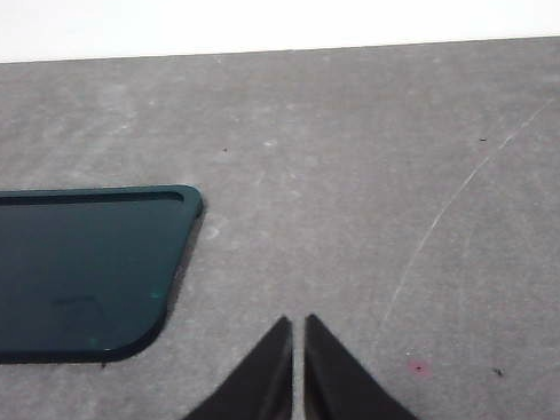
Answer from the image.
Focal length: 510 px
the point at x=213, y=299 depth value ... 11.9in
real distance the point at x=213, y=299 to the point at x=300, y=382 ... 3.1in
distant one of the point at x=143, y=169, the point at x=559, y=272 ... The point at x=143, y=169
distance camera to the point at x=488, y=39 ... 26.2in
the point at x=300, y=382 depth ... 9.7in
the point at x=94, y=177 depth ... 17.1in
distance the point at x=115, y=210 to the point at x=488, y=39 ... 20.9in
